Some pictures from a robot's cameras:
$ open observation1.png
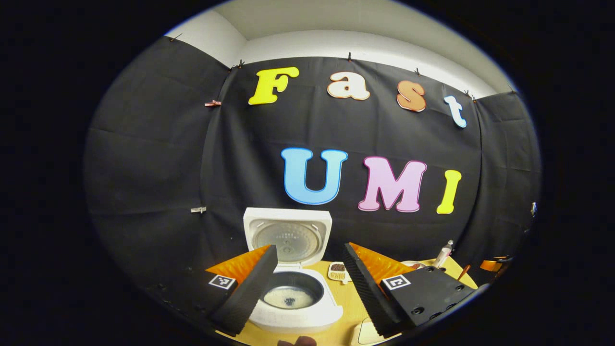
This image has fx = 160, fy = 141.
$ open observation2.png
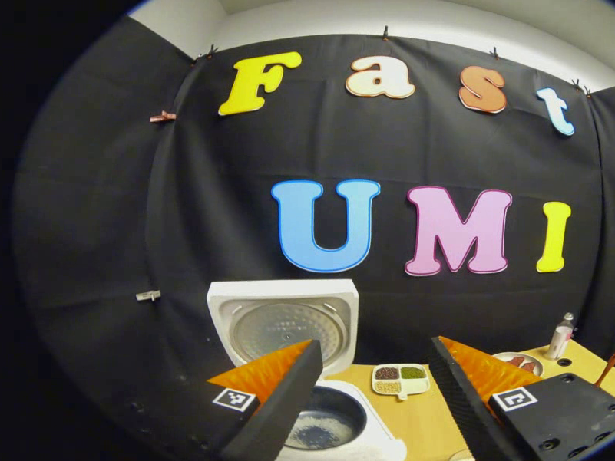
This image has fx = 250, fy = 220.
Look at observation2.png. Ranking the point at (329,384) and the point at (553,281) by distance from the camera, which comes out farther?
the point at (553,281)
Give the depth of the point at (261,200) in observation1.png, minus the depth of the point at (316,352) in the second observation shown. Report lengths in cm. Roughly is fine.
63 centimeters
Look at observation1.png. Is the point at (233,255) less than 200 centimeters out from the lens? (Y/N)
Y
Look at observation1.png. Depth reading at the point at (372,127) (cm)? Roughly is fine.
68 centimeters
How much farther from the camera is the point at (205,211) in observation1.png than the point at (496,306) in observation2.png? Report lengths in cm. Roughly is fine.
18 centimeters
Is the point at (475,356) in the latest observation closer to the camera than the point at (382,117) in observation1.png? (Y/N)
Y
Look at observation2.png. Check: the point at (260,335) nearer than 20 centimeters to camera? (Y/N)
N
